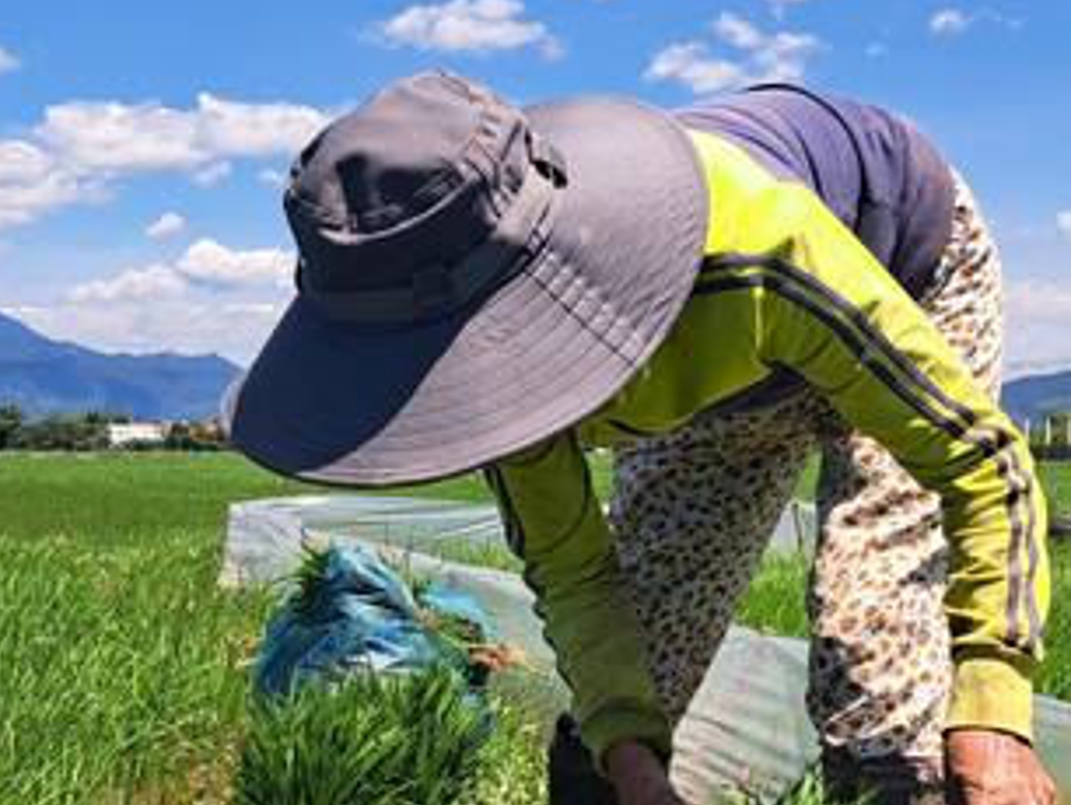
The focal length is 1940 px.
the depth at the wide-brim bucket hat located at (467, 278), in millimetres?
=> Depth: 1371 mm.
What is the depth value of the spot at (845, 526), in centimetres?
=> Close to 182.9 cm.
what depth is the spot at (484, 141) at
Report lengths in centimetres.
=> Its depth is about 134.5 cm.
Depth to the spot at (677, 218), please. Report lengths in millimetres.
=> About 1417 mm from the camera.
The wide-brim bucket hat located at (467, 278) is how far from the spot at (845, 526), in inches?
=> Approximately 24.4 in.
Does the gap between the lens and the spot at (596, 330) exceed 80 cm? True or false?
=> True
